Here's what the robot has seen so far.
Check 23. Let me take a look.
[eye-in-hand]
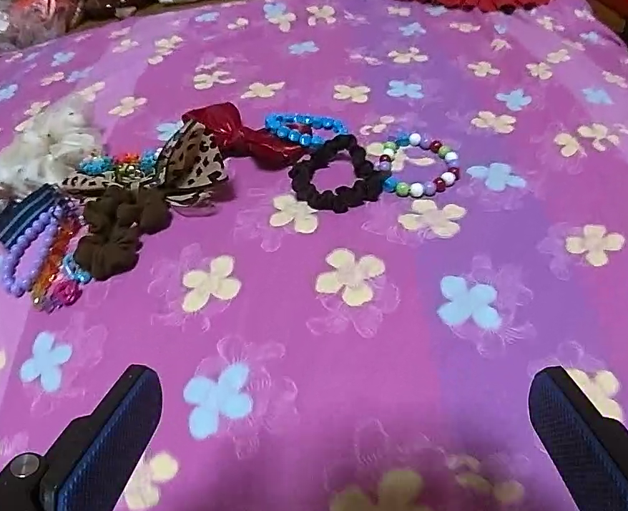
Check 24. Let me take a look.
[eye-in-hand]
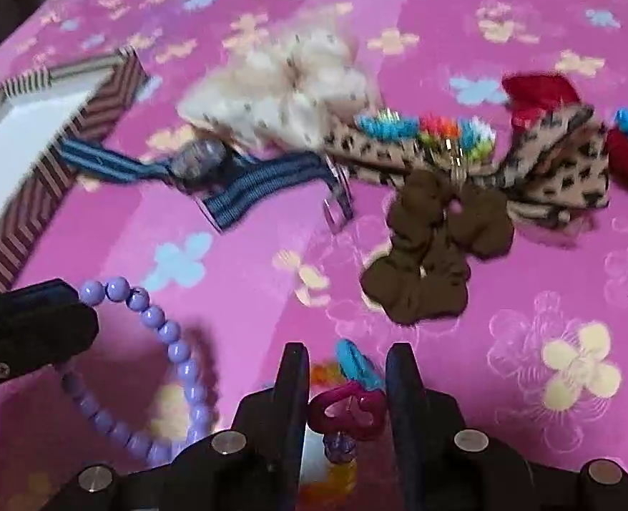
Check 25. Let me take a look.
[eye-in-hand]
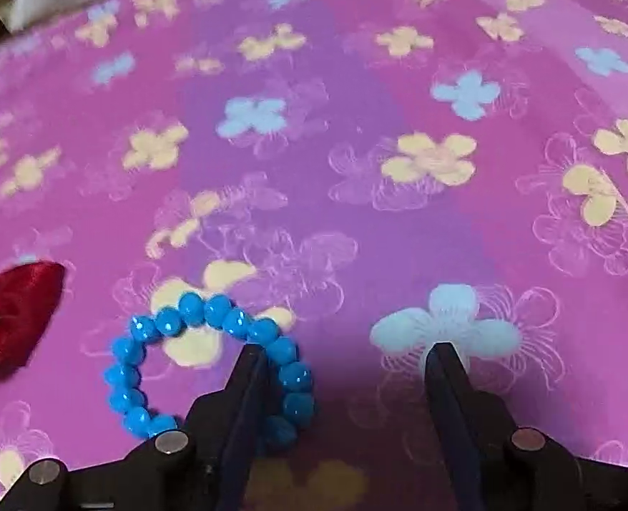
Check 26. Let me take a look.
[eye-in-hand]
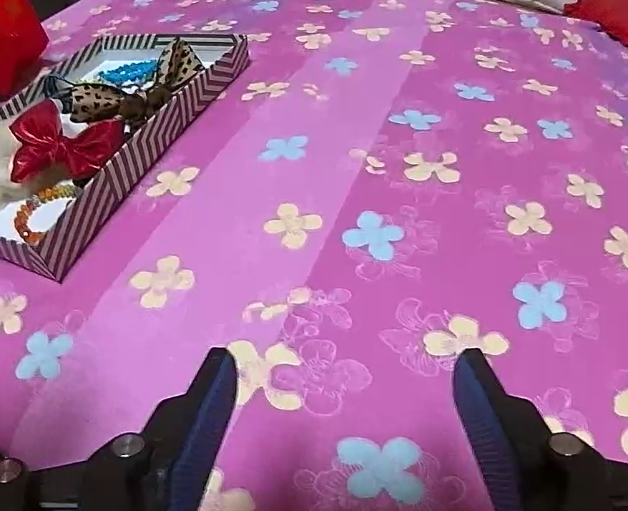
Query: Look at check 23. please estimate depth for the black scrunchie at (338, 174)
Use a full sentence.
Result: Judging by eye, the black scrunchie at (338, 174) is 32.1 cm from the camera.
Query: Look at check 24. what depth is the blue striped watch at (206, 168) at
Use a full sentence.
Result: Seen from the camera, the blue striped watch at (206, 168) lies at a depth of 24.4 cm.
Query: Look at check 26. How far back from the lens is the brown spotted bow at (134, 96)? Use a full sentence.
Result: Judging by eye, the brown spotted bow at (134, 96) is 37.4 cm from the camera.
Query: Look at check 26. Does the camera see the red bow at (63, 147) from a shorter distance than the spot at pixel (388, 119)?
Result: Yes
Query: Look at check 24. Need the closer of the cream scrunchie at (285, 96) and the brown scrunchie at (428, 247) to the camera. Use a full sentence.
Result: In the comparison between the cream scrunchie at (285, 96) and the brown scrunchie at (428, 247), the closer to the camera is the brown scrunchie.
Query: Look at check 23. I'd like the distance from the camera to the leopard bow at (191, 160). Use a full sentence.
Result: The camera depth at the leopard bow at (191, 160) is 29.3 cm.
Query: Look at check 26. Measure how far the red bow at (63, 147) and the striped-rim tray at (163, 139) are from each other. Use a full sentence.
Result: The distance separating the red bow at (63, 147) and the striped-rim tray at (163, 139) is roughly 8.7 cm.
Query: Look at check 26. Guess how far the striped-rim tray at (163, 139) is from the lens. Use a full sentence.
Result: Along the camera's viewing axis, the striped-rim tray at (163, 139) is 34.3 cm out.
